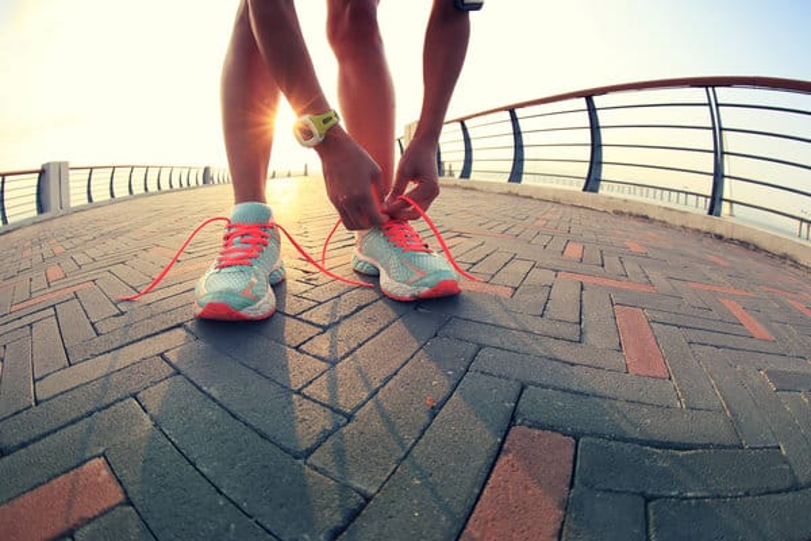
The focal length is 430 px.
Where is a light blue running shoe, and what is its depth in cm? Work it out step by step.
Location: (242, 268)
Opposite edges: (225, 319), (265, 204)
Apparent size = √((265 - 225)² + (319 - 204)²) = 122 px
True size ≈ 18.8 cm
Distance = focal length · true size / apparent size = 430 · 18.8 / 122 = 66.3 cm
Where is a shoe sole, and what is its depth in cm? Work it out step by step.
Location: (403, 288)
Opposite edges: (353, 268), (457, 294)
Apparent size = √((457 - 353)² + (294 - 268)²) = 107 px
True size ≈ 17.7 cm
Distance = focal length · true size / apparent size = 430 · 17.7 / 107 = 71.1 cm
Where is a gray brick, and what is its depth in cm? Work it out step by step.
Location: (623, 419)
Opposite edges: (518, 406), (737, 438)
Apparent size = √((737 - 518)² + (438 - 406)²) = 221 px
True size ≈ 23.4 cm
Distance = focal length · true size / apparent size = 430 · 23.4 / 221 = 45.5 cm
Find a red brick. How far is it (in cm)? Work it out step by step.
Location: (607, 281)
Opposite edges: (557, 275), (654, 290)
Apparent size = √((654 - 557)² + (290 - 275)²) = 98 px
True size ≈ 19.6 cm
Distance = focal length · true size / apparent size = 430 · 19.6 / 98 = 86.0 cm
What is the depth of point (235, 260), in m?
0.674
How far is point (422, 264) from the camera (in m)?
0.719
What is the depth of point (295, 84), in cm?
59.1
